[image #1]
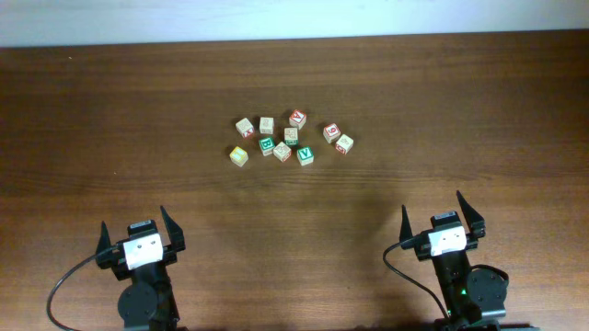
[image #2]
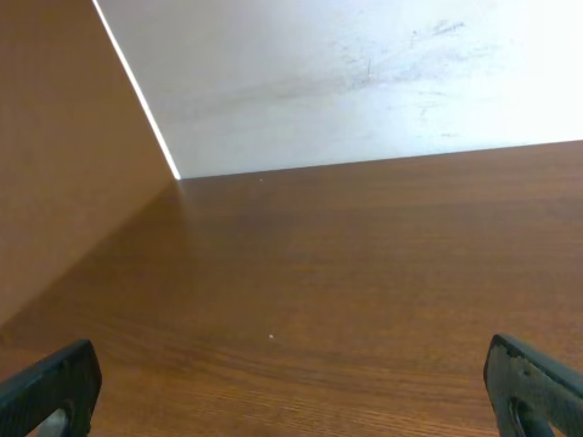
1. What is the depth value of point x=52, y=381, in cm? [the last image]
about 7.6 centimeters
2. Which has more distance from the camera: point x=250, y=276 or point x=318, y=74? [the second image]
point x=318, y=74
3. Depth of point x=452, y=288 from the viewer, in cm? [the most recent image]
about 34.4 centimeters
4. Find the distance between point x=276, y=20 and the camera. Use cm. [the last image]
about 57.9 centimeters
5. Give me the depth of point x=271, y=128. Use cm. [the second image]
about 67.6 centimeters
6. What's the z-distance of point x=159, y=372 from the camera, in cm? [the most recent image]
about 34.8 centimeters
